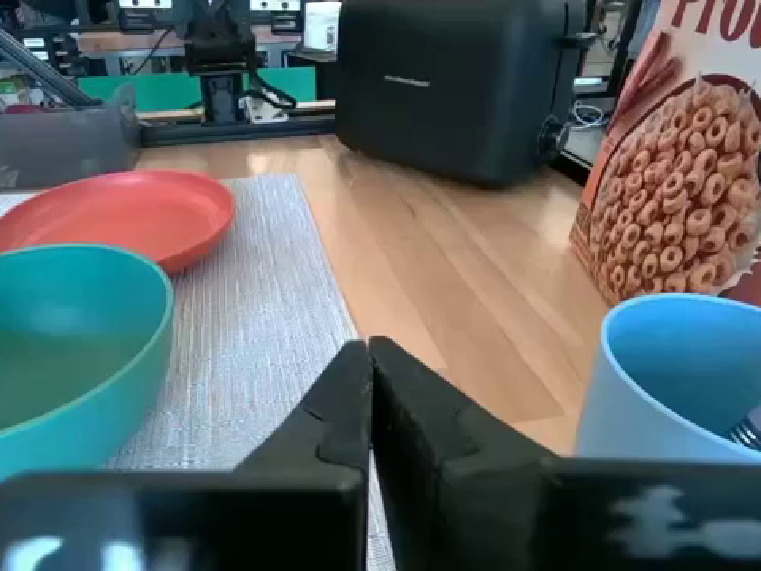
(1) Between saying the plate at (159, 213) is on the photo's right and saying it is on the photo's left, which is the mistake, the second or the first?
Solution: The first
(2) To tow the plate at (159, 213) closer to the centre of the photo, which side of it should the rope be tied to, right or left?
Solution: Right
